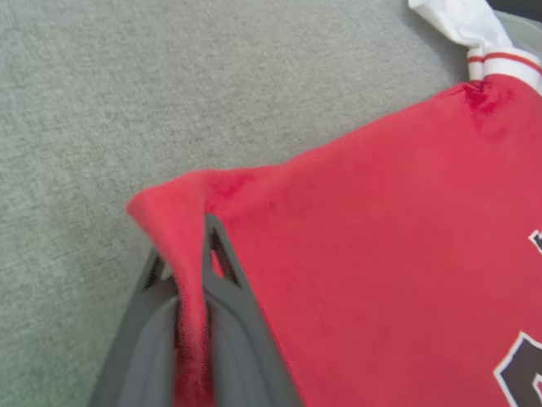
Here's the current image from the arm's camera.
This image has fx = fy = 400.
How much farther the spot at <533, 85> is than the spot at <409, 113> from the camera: six centimetres.
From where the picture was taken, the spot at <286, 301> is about thirteen centimetres away.
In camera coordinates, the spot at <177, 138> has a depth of fourteen centimetres.
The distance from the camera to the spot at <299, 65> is nineteen centimetres.
